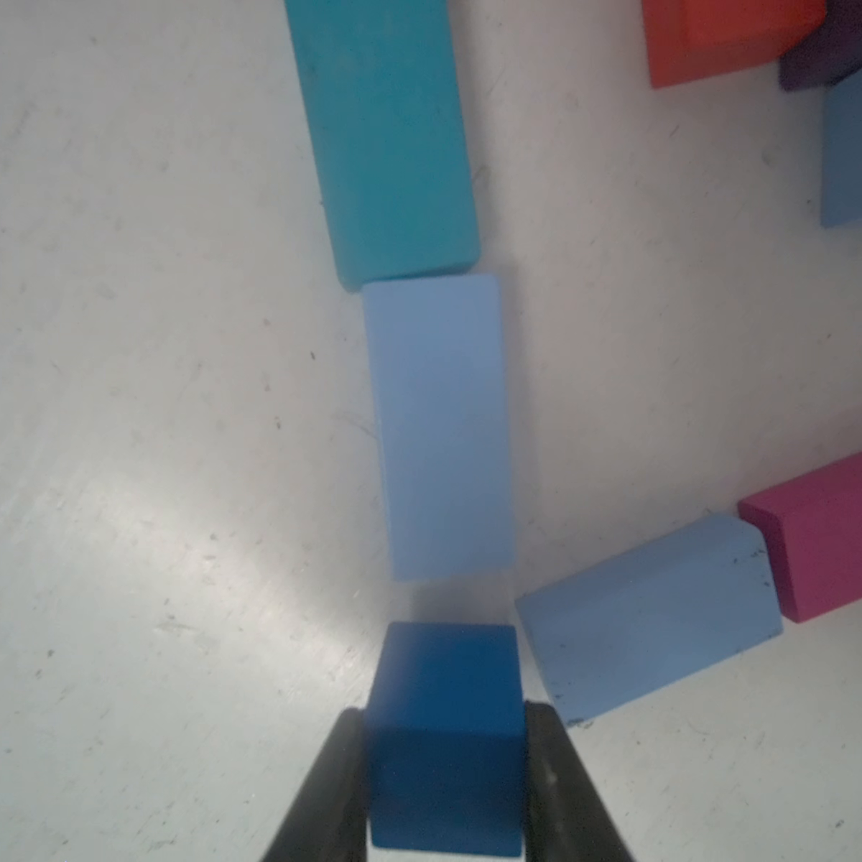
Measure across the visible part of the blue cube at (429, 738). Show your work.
Real size ≈ 2.7 cm
Endpoints: (367, 737), (526, 741)
Size in pixels = sqrt((526 - 367)^2 + (741 - 737)^2) = 159 px
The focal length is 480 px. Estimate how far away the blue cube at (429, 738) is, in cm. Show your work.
Distance from the camera = focal length * real size / size in pixels = 480 * 2.7 / 159 = 8.2 cm
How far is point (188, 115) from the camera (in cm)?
9.6
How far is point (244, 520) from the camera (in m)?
0.113
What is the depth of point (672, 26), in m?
0.093
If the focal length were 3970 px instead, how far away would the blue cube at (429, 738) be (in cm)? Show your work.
Distance from the camera = focal length * real size / size in pixels = 3970 * 2.7 / 159 = 67.4 cm
